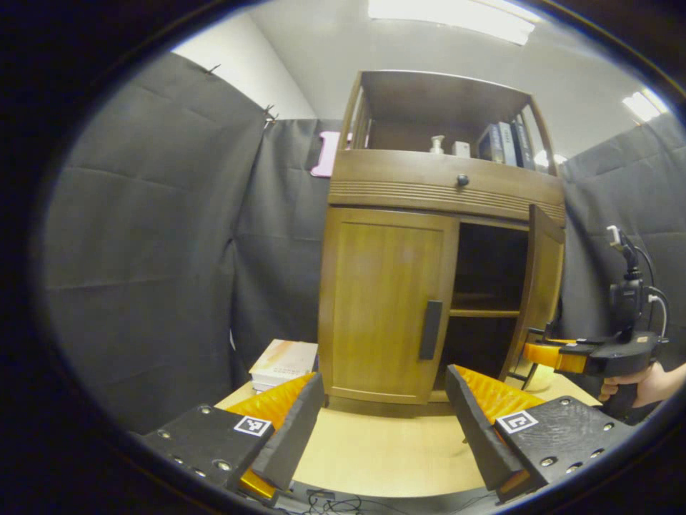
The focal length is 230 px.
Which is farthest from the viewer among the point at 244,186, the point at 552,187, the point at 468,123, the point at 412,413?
the point at 244,186

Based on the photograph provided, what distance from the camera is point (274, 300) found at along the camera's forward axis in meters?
1.072

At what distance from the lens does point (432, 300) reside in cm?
45.0

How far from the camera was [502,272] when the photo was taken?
69.9 centimetres

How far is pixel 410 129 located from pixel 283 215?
761mm

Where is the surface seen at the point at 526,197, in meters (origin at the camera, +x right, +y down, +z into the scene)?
(0.411, -0.160, 0.377)

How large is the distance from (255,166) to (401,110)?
826 mm

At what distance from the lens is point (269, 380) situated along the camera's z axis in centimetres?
54.8

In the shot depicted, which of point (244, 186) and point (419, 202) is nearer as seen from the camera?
point (419, 202)

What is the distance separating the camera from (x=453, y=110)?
0.630m

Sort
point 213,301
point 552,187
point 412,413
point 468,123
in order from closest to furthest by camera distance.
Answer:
point 552,187 < point 412,413 < point 468,123 < point 213,301

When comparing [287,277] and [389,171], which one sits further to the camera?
[287,277]

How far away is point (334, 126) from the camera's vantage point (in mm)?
1137

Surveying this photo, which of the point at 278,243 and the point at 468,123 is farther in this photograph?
the point at 278,243

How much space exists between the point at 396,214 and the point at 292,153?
0.965 meters

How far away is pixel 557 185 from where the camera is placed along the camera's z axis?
34.2 centimetres

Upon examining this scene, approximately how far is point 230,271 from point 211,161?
597 millimetres

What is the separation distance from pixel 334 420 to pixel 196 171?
45.36 inches

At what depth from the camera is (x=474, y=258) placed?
2.361ft

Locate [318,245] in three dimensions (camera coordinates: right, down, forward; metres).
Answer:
(-0.121, -0.064, 1.095)

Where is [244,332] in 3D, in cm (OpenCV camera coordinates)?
(-52.3, 43.3, 104.5)

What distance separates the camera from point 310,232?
1101mm

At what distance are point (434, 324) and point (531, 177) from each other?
460 millimetres
